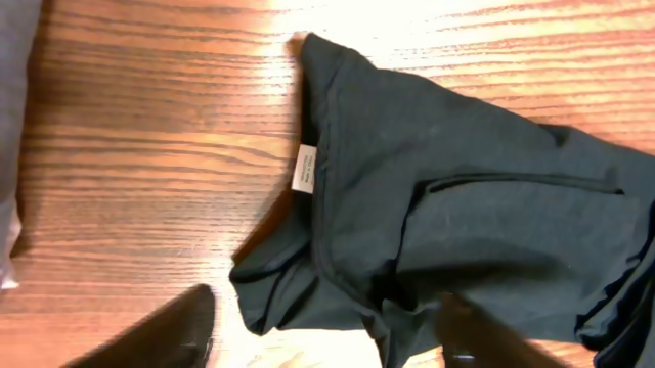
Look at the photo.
### What is the depth value of the small white tag seen at (305, 166)? No need to be exact. Tell me briefly.
I'd say 193 mm.

### I want to know how far the small white tag seen at (305, 166) is from the point at (230, 99). No need to be exact. Tell me briefly.
Roughly 54 mm.

### How far into the scene is the point at (516, 32), counting from the camera? No need to be exact. Tell me briefly.
About 186 mm from the camera.

### Work out how far the point at (438, 85) is from the camera's viewpoint. No need to be exact. Tell me briefly.
Its depth is about 188 mm.

### What's the camera depth reading for the point at (87, 146)? No need to be exact. Tell me briefly.
Maybe 169 mm.

